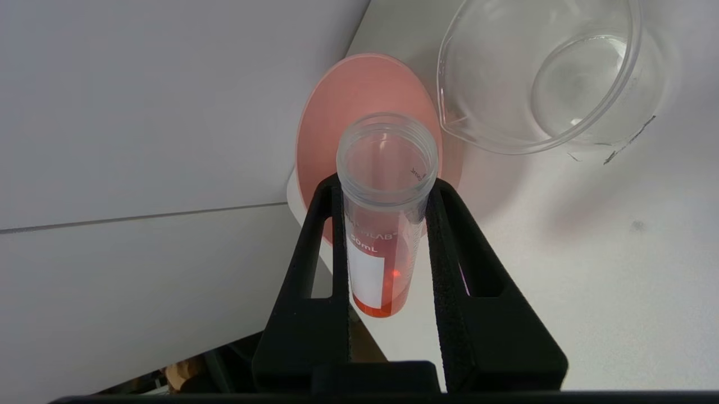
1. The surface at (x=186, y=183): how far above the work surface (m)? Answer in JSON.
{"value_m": 0.128}
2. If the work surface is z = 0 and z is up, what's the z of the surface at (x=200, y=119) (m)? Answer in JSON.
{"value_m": 0.130}
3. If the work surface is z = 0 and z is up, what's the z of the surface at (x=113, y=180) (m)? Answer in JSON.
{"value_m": 0.194}
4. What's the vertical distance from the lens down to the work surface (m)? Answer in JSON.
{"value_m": 0.262}
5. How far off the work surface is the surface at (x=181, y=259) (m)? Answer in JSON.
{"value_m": 0.113}
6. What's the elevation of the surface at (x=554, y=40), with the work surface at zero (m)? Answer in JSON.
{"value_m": 0.000}
